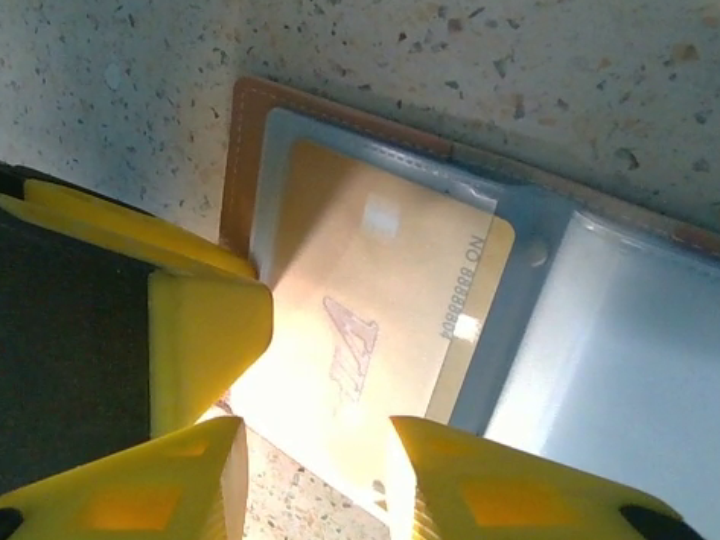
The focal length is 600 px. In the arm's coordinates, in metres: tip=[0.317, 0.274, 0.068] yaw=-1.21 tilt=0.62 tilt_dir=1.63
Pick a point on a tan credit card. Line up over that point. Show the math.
Tan credit card: at (387, 273)
Going straight down, the gripper lands at: (437, 330)
Gap right in the picture ≈ -0.013 m
Gap up in the picture ≈ 0.010 m
Picture right, in the arm's axes = (cos(yaw), sin(yaw)) = (cos(-1.21), sin(-1.21)) = (0.353, -0.936)
Picture up, in the arm's axes = (-sin(yaw), cos(yaw)) = (0.936, 0.353)
Move = gap right × picture right + gap up × picture up = -0.013 × (0.353, -0.936) + 0.010 × (0.936, 0.353) = (0.005, 0.016) m
New position = tip + move = (0.317, 0.274) + (0.005, 0.016) = (0.322, 0.290) m
Distance to move = √(0.005² + 0.016²) = 0.017 m
Lined up before moving (within 0.02 m)? 0.017 < 0.02, so yes
